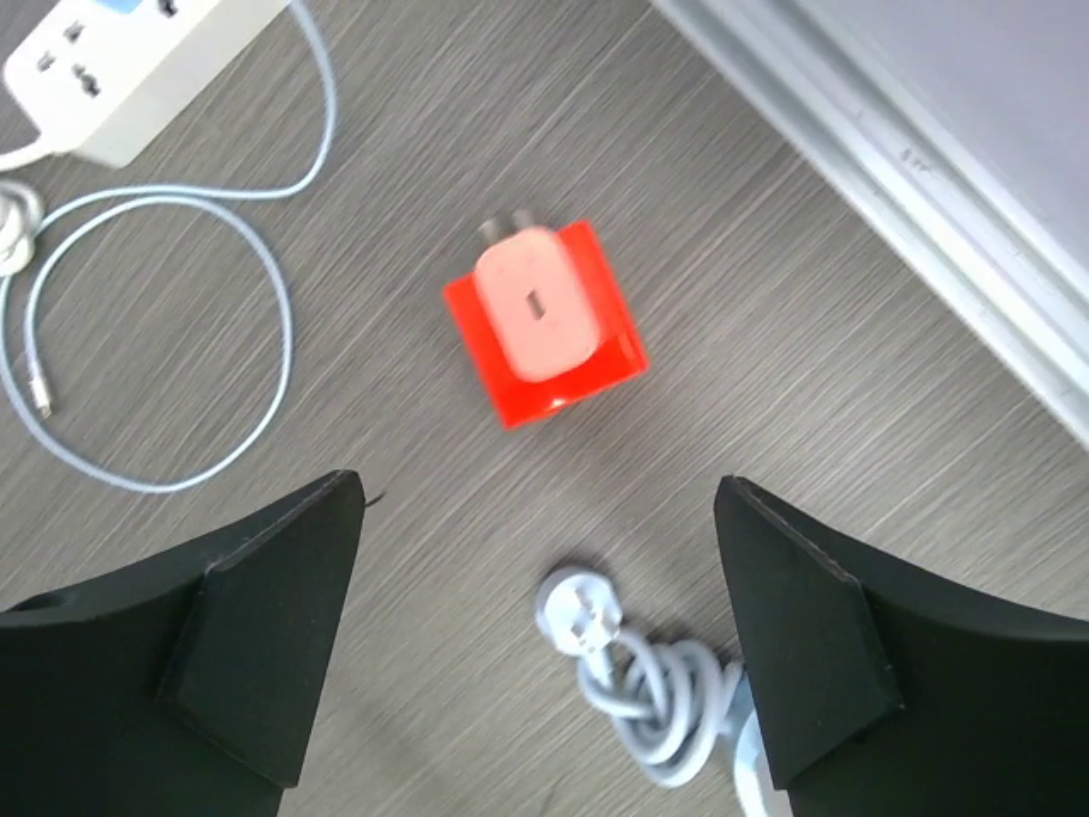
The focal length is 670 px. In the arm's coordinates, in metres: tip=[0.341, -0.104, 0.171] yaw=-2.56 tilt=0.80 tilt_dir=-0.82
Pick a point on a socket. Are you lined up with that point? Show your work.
Socket: at (104, 75)
Spot straight below the gripper: (600, 417)
Error right in the image ≈ -0.215 m
Error up in the image ≈ 0.148 m
Image right, in the arm's axes = (cos(yaw), sin(yaw)) = (cos(-2.56), sin(-2.56)) = (-0.836, -0.549)
Image up, in the arm's axes = (-sin(yaw), cos(yaw)) = (0.549, -0.836)
Move = error right × image right + error up × image up = -0.215 × (-0.836, -0.549) + 0.148 × (0.549, -0.836) = (0.261, -0.006) m
New position = tip + move = (0.341, -0.104) + (0.261, -0.006) = (0.602, -0.110) m
Length of the move = √(0.261² + (-0.006)²) = 0.261 m
Lined up (within 0.02 m)? 0.261 ≥ 0.02, so no
